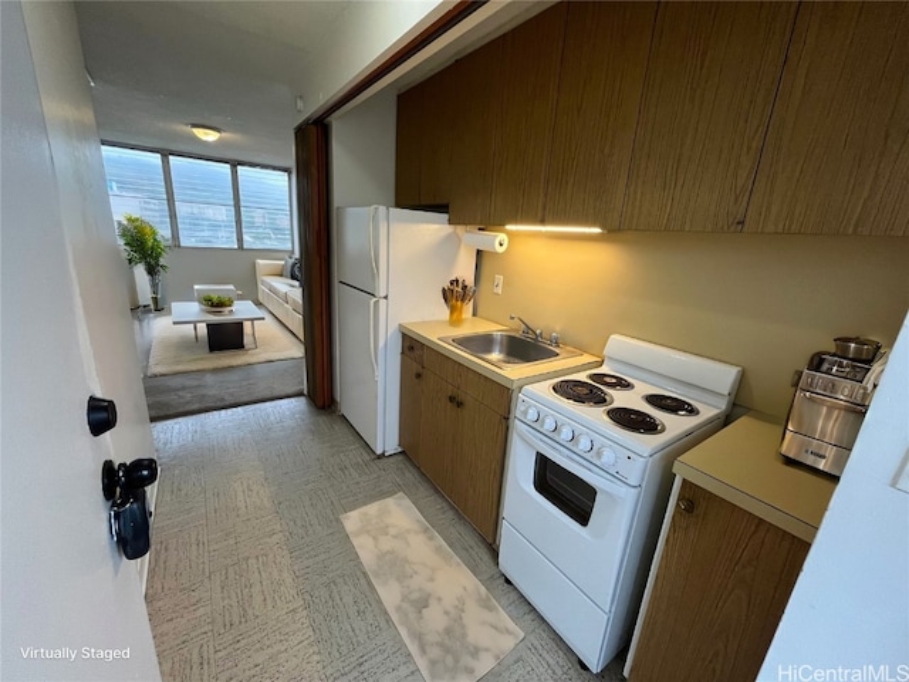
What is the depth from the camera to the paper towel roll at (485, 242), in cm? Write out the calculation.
Edge pixels: (462, 240), (509, 243)
Real span across the line of sight ≈ 27.0 cm
Span in pixels = sqrt((509 - 462)^2 + (243 - 240)^2) = 47 px
Focal length ≈ 370 px
Depth = focal length * real span / span in pixels = 370 * 27.0 / 47 = 212.6 cm
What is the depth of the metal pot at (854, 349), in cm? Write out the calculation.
Edge pixels: (833, 341), (880, 350)
Real span across the line of sight ≈ 13.1 cm
Span in pixels = sqrt((880 - 833)^2 + (350 - 341)^2) = 48 px
Depth = focal length * real span / span in pixels = 370 * 13.1 / 48 = 101.0 cm
